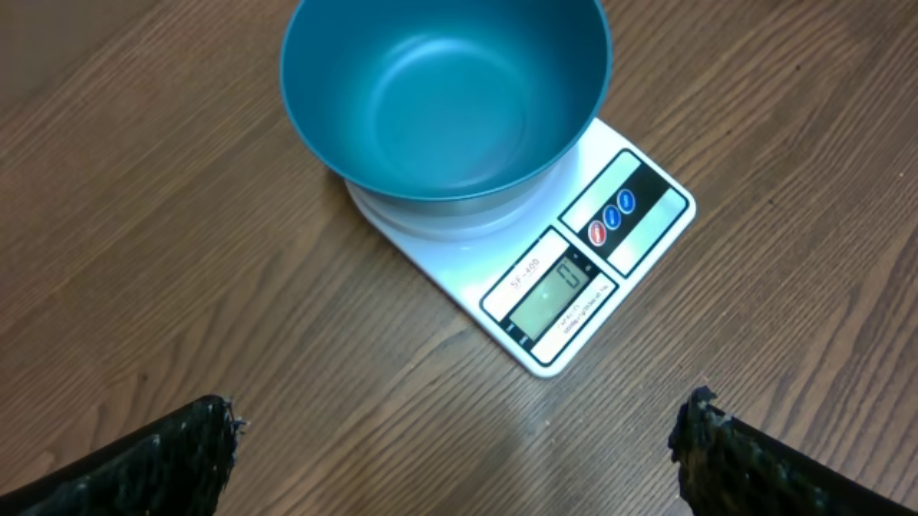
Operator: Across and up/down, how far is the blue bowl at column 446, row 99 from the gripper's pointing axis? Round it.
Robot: Move 1 cm left and 3 cm up.
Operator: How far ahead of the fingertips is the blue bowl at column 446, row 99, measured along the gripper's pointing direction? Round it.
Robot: 24 cm ahead.
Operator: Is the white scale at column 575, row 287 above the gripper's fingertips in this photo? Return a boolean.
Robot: True.
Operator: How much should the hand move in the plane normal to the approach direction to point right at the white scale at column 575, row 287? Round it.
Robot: Move 7 cm right and 7 cm down.
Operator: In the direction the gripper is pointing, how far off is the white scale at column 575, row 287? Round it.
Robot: Still 17 cm.
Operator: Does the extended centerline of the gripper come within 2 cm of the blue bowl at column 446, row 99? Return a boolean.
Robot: False
